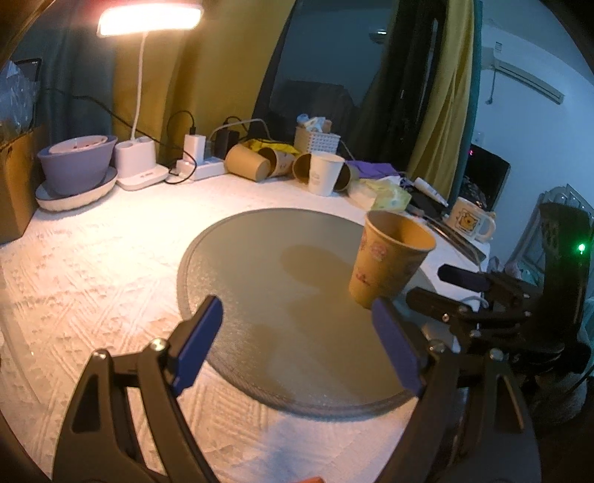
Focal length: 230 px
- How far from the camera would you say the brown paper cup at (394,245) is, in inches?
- approximately 6.8 inches
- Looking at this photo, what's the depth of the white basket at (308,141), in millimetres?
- approximately 577 millimetres
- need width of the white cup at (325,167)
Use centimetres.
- approximately 6.1 centimetres
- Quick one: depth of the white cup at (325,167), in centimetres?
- approximately 45.1 centimetres
